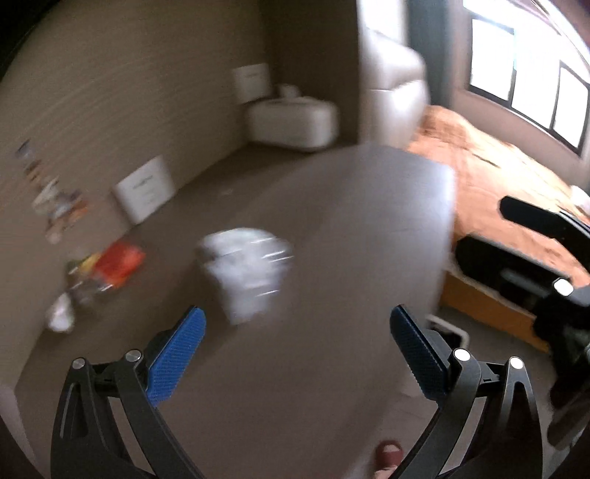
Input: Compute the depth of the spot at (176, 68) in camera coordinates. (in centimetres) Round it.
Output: roughly 25 centimetres
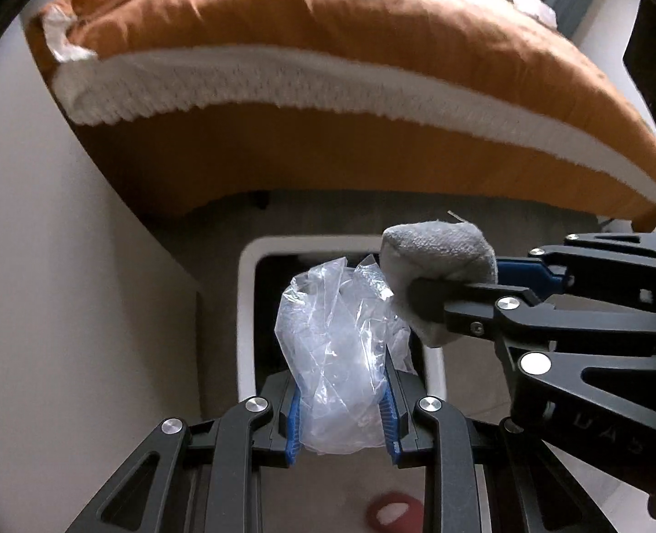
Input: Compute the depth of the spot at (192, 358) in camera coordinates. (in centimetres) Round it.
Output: roughly 43 centimetres
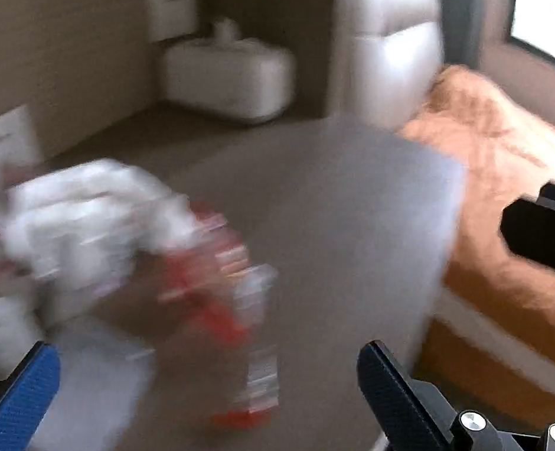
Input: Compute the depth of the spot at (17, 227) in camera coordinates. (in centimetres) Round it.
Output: roughly 19 centimetres
